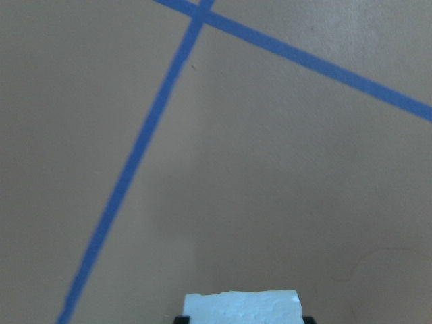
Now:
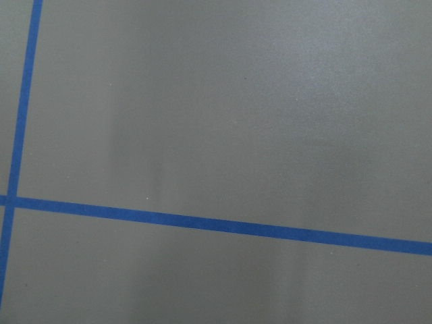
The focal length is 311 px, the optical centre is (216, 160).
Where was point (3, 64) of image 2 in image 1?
out of view
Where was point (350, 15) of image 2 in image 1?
out of view
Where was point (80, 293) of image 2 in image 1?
out of view
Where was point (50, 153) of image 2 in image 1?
out of view
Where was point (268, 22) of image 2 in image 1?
out of view
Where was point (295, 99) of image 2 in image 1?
out of view
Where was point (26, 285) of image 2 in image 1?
out of view
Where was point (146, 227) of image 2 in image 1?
out of view
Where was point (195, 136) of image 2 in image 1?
out of view
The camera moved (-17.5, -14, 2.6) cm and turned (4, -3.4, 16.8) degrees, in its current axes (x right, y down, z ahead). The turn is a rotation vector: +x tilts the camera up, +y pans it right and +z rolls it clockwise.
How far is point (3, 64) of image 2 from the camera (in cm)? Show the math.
In image 1: out of view, so can't triangulate
Estimated depth ≈ 30.4 cm
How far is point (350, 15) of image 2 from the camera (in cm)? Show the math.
In image 1: out of view, so can't triangulate
Estimated depth ≈ 26.8 cm
